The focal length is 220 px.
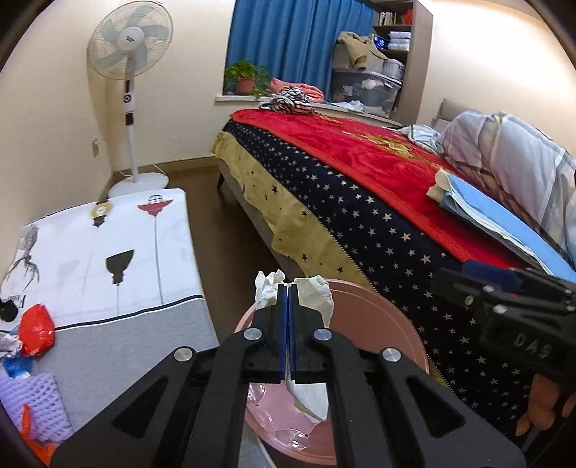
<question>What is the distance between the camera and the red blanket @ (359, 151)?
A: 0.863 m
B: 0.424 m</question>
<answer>B</answer>
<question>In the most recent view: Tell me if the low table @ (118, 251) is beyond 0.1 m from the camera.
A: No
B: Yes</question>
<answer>B</answer>
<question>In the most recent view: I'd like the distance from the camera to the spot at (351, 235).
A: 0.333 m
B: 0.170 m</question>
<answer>A</answer>
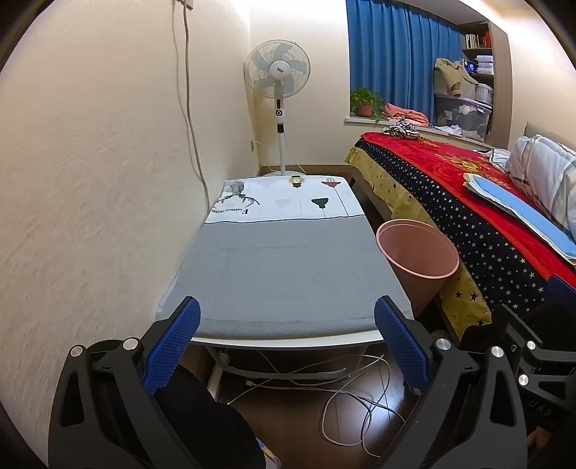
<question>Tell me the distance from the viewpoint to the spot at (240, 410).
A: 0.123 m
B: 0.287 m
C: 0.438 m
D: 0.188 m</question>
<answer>C</answer>
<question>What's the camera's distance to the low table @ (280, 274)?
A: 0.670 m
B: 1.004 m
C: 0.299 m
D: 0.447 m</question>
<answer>D</answer>
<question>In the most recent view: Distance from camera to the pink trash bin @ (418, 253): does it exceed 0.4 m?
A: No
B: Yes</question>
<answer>B</answer>
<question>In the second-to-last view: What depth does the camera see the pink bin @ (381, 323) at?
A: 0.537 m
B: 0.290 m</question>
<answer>B</answer>
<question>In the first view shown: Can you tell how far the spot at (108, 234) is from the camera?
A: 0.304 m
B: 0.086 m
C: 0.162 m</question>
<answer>A</answer>
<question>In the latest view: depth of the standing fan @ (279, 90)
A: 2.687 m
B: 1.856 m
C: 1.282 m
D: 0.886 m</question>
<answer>C</answer>
